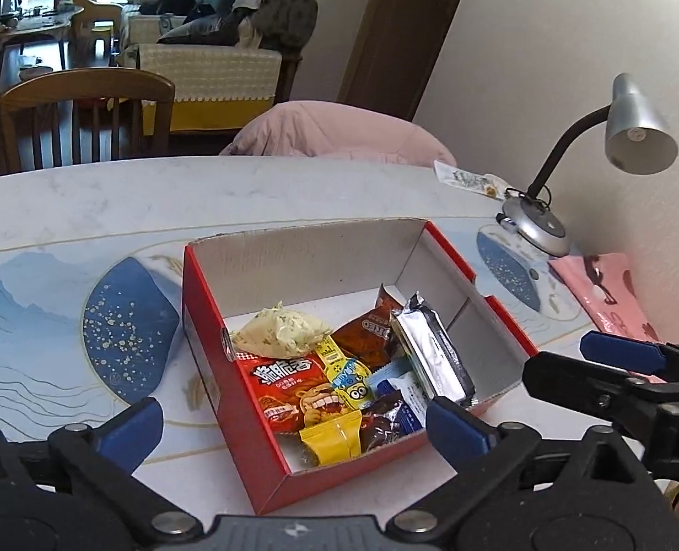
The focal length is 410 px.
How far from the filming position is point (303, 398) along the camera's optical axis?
0.33 metres

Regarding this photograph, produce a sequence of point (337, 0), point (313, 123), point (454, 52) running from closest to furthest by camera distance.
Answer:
point (313, 123) → point (454, 52) → point (337, 0)

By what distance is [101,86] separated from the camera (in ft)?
2.59

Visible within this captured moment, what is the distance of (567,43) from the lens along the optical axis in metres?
0.82

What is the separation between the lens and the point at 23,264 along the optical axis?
374mm

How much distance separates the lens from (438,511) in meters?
0.06

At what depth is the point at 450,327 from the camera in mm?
465

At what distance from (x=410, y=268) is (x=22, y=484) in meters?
0.48

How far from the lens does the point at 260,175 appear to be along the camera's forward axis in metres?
0.64

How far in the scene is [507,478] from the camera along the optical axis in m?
0.07

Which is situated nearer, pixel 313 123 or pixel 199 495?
pixel 199 495

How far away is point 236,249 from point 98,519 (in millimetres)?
323

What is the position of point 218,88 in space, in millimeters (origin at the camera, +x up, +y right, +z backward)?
(919, -564, -1806)

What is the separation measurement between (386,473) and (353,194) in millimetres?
464

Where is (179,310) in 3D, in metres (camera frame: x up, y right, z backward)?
(-0.036, -0.166, -0.408)

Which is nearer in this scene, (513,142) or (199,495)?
(199,495)

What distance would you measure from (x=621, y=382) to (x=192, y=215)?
513mm

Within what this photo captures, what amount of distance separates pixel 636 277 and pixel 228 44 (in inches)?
77.25

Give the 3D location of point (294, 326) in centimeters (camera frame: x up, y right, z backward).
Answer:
(-4.6, -4.0, -37.1)

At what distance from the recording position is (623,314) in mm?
703

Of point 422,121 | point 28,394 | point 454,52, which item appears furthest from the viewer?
point 422,121

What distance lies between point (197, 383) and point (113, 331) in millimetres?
104

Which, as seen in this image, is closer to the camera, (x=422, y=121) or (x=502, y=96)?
(x=502, y=96)
